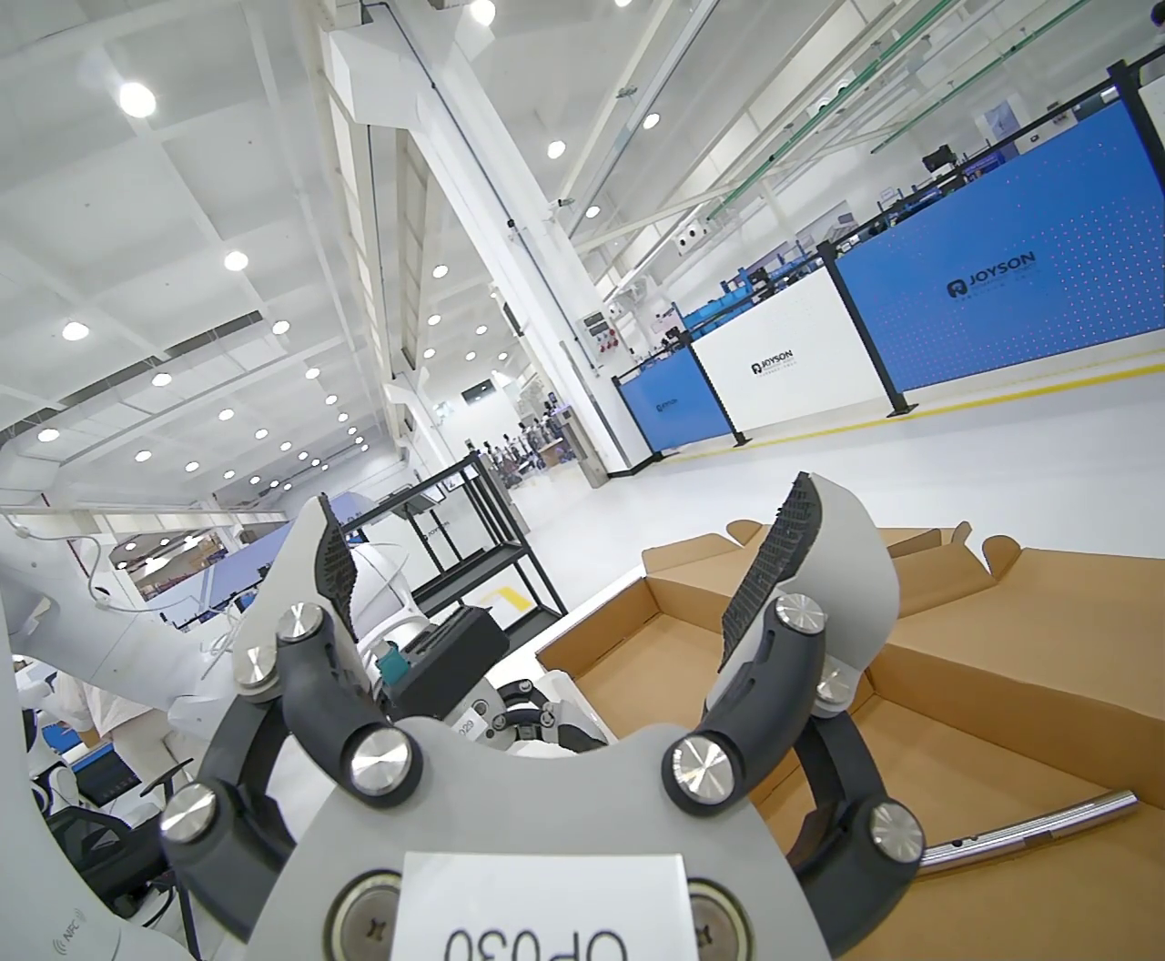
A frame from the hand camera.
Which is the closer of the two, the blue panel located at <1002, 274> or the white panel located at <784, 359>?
the blue panel

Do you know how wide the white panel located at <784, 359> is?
1.02 m

